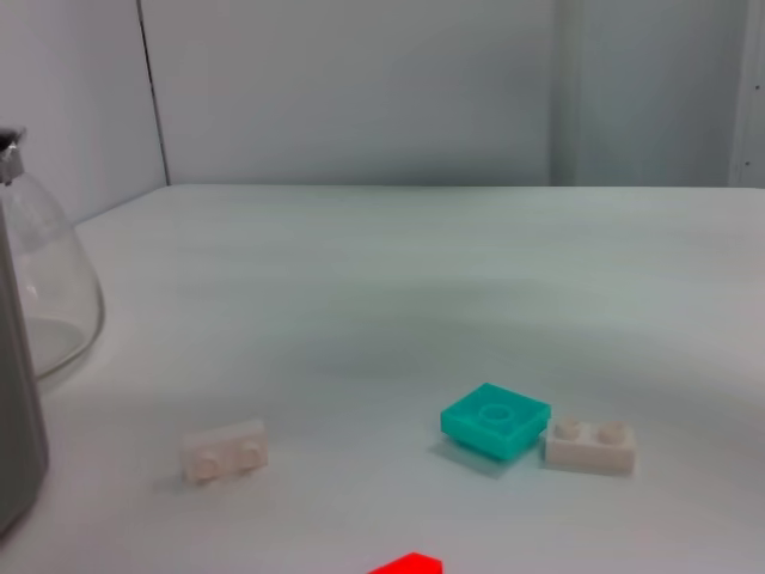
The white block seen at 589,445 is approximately 1.9 centimeters in width.
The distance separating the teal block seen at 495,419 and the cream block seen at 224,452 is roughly 10.5 centimeters.
